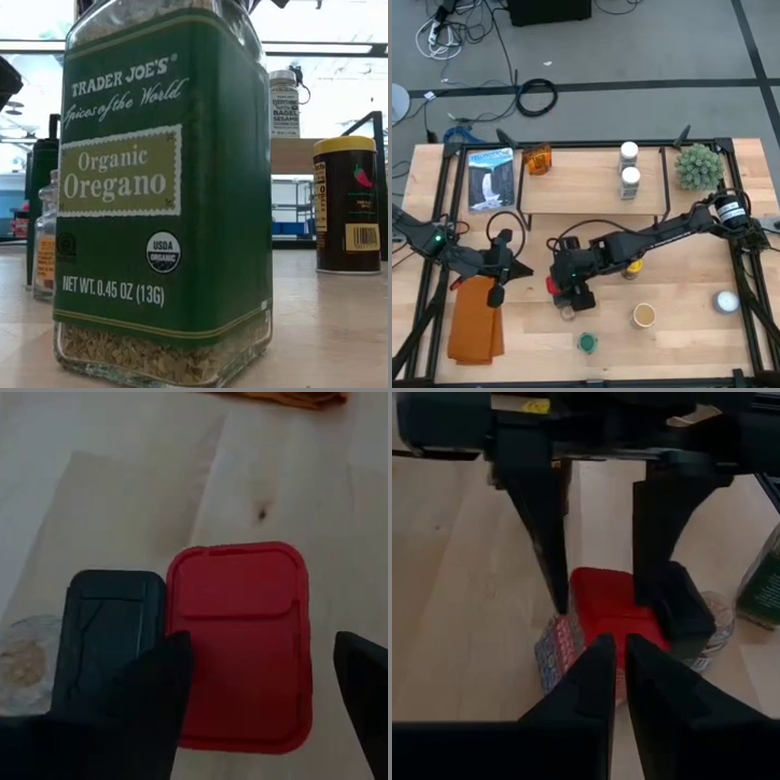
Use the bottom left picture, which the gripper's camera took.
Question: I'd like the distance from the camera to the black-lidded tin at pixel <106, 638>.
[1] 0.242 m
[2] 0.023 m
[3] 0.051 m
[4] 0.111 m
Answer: [4]

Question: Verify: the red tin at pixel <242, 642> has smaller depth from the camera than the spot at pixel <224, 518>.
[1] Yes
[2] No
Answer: [1]

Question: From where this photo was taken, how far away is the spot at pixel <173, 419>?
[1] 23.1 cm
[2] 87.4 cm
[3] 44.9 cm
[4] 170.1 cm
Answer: [1]

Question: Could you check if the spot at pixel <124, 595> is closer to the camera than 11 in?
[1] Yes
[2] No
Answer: [1]

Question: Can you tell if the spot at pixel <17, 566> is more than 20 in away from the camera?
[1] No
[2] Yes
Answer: [1]

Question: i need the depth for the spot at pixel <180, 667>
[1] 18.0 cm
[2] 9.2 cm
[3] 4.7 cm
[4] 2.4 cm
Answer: [2]

